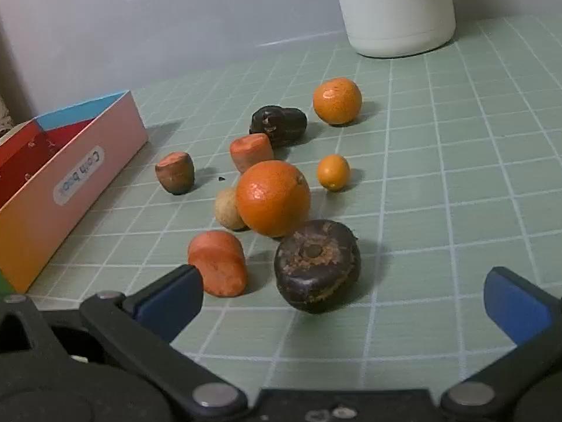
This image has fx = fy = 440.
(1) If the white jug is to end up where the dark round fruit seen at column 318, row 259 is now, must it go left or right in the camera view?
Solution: Left
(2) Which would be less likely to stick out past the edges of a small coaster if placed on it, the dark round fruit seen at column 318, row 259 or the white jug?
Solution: The dark round fruit
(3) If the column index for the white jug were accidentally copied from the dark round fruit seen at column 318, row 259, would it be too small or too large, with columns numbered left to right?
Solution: Too small
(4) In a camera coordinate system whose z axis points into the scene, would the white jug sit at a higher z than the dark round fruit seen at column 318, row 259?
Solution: Yes
